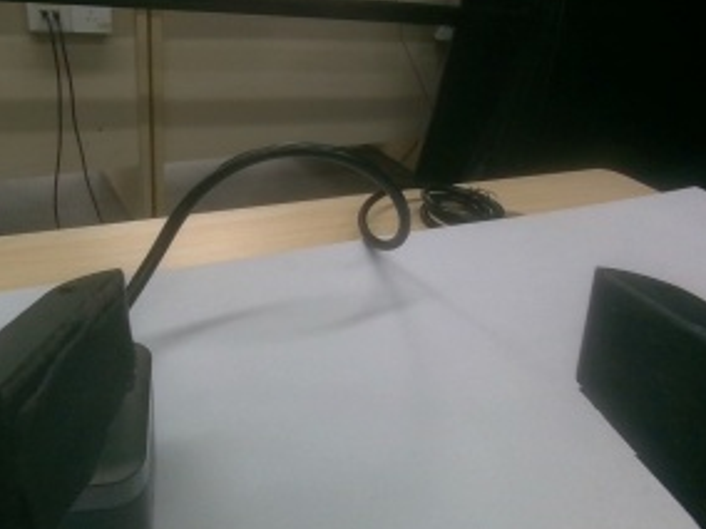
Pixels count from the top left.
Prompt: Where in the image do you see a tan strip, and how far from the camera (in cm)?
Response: 274,229, 42.6 centimeters

